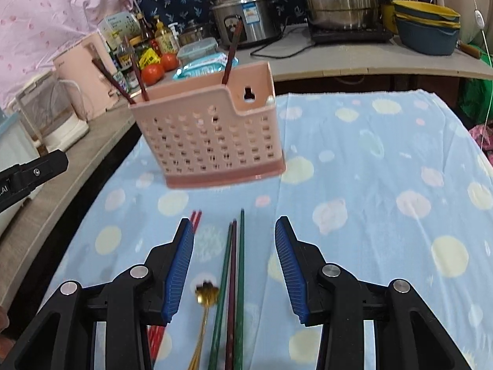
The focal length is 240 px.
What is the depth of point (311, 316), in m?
0.062
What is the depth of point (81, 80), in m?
0.584
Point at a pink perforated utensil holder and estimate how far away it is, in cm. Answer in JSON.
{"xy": [213, 133], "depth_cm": 30.1}
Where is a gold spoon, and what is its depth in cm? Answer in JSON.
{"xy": [203, 317], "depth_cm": 21.3}
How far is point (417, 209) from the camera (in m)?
0.228
